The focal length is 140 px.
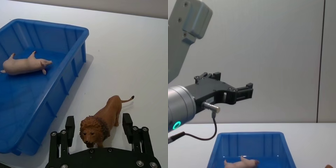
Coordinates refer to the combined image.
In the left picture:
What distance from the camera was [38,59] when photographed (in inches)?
11.26

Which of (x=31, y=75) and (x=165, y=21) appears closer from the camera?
(x=31, y=75)

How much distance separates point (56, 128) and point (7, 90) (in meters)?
0.13

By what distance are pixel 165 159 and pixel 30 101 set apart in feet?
0.77

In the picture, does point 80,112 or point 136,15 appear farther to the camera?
point 136,15

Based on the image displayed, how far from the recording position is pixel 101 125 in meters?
0.15

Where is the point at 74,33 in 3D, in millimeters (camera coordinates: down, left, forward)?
(-103, 20, 284)

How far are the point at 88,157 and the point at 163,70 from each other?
0.26 metres

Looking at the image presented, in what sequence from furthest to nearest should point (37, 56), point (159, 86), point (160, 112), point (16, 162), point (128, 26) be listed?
point (128, 26)
point (37, 56)
point (159, 86)
point (160, 112)
point (16, 162)

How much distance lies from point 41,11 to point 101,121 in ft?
1.61

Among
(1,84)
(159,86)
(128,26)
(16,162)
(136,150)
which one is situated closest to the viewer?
(136,150)

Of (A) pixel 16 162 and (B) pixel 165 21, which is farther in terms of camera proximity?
(B) pixel 165 21

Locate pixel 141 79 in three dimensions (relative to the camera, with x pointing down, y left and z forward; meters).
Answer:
(-0.008, -0.116, 0.271)

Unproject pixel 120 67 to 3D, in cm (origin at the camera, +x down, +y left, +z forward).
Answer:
(-3.7, -8.0, 29.9)

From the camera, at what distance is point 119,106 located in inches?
7.64

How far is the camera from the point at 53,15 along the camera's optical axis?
0.48 meters

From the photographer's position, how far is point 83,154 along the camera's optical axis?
109mm

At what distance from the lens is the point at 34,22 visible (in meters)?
0.30

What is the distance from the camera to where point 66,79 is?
0.786ft

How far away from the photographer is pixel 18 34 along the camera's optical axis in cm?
32.6

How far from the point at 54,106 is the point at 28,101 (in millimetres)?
66

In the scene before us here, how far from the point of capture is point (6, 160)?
200 mm

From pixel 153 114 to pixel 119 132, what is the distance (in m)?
0.07
